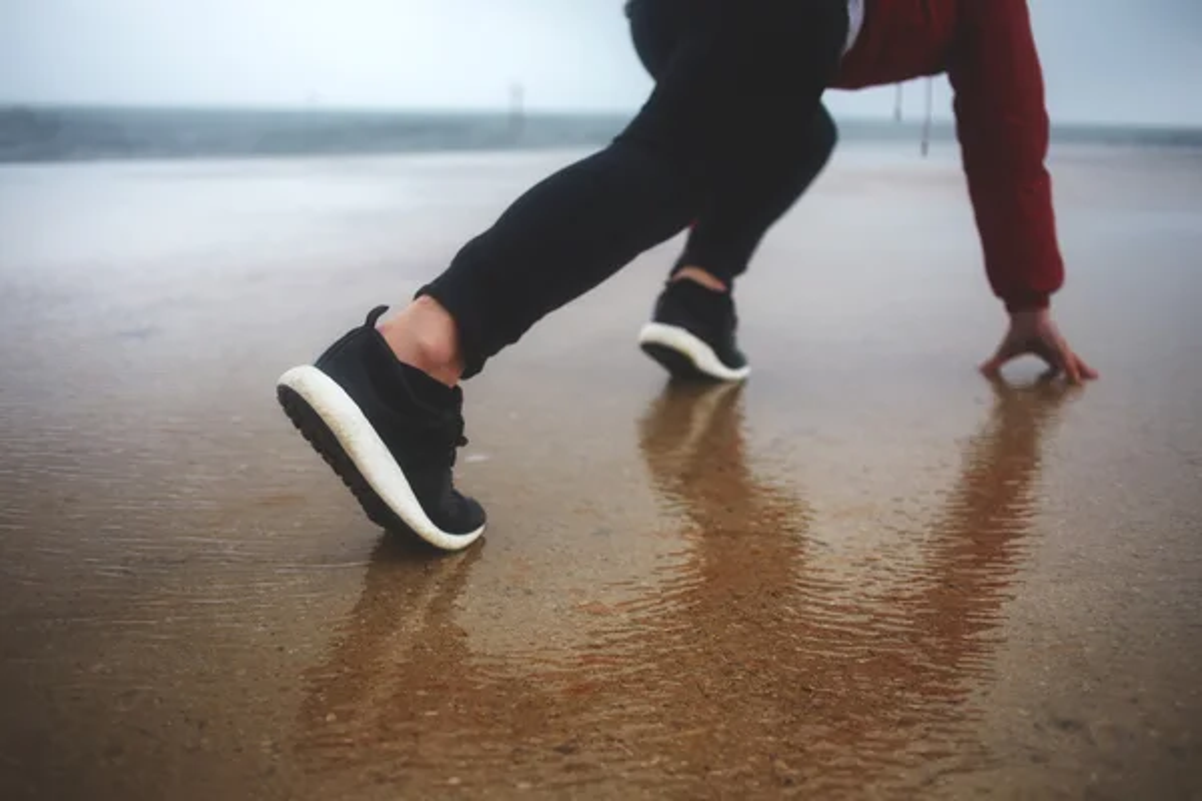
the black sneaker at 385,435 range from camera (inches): 59.8
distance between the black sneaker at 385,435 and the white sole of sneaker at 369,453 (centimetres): 3.0
